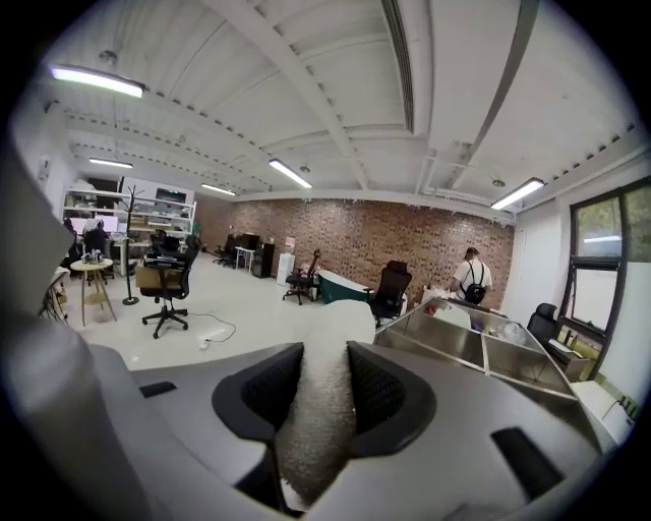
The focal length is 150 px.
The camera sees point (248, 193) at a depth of 199.5 in.
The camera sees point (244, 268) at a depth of 193.9 in.
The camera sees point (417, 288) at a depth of 126.7 in.
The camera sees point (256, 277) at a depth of 172.8 in.
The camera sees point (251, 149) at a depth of 96.6 in.
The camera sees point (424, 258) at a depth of 122.8 in.
